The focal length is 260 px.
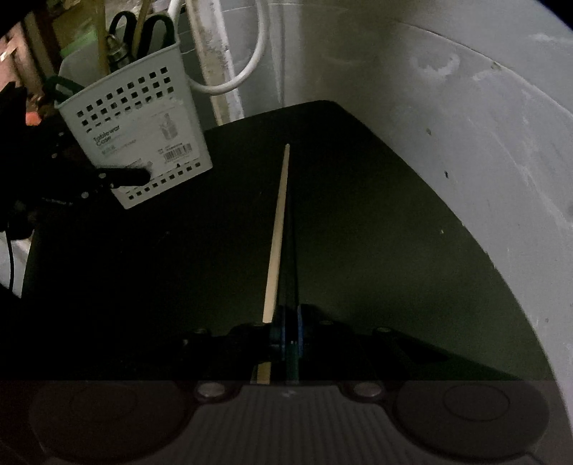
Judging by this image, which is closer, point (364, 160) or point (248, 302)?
point (248, 302)

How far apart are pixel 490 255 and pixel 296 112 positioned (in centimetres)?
28.9

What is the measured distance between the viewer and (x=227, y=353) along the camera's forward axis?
7.1cm

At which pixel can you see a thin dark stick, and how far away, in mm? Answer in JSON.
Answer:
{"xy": [293, 250], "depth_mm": 208}

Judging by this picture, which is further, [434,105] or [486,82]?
[434,105]

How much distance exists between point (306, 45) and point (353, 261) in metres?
0.355

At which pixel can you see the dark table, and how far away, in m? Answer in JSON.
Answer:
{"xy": [376, 232], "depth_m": 0.211}

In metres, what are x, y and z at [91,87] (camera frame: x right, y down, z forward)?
(-0.154, -0.119, 0.134)

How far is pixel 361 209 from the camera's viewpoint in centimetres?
22.6

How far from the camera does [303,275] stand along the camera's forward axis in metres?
0.195

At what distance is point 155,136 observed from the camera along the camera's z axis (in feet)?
0.651

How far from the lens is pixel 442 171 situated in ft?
0.718

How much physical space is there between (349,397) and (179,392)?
3.9 cm

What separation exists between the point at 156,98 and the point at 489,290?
0.312m

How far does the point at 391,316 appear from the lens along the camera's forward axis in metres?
0.170

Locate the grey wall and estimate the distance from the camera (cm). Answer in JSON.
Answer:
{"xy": [430, 125], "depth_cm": 20.9}

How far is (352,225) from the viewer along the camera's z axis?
0.712 ft

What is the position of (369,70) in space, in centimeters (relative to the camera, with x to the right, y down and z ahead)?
(8.8, -19.6, 24.8)

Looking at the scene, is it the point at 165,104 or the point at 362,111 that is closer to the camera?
the point at 165,104

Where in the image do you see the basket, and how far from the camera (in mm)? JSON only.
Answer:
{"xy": [143, 136], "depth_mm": 191}

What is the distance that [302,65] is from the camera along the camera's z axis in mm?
382
